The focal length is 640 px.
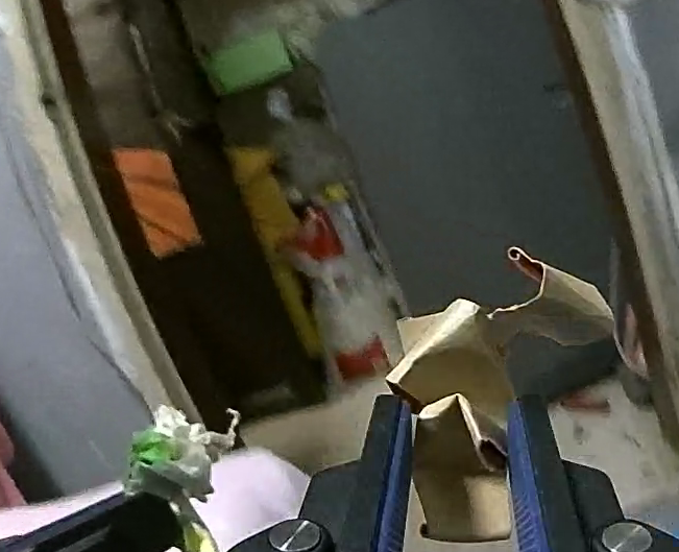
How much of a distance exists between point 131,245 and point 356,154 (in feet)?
1.405

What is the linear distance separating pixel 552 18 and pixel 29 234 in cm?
77.5

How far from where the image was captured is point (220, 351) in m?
1.711

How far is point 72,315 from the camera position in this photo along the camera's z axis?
82.8 cm

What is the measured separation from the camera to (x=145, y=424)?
2.831 feet

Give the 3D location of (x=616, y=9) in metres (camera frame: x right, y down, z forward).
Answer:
(0.332, -0.329, 0.685)

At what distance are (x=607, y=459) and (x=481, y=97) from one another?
2.229ft

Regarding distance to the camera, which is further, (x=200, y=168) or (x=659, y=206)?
(x=200, y=168)

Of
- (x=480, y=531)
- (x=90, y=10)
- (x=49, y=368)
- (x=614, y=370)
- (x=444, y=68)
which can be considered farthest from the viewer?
(x=90, y=10)

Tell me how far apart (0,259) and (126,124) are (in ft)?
2.836

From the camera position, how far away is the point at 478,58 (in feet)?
3.519

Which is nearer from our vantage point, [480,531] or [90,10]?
[480,531]

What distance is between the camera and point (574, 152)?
1.109 meters

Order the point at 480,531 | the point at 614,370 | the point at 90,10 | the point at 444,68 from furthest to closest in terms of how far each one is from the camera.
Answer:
the point at 90,10
the point at 614,370
the point at 444,68
the point at 480,531

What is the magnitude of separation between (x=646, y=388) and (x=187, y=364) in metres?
0.823

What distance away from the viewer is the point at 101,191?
2.794 ft

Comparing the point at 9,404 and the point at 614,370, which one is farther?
the point at 614,370

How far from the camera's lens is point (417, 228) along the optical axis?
1139 mm

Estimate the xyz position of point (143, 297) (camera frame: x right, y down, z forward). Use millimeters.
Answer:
(-281, 32, 886)

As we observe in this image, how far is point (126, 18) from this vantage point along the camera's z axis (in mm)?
1527

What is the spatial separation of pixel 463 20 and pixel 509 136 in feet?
0.742

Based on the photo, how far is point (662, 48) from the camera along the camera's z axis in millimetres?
688

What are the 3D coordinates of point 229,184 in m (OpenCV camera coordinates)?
(-0.286, -0.233, 1.631)
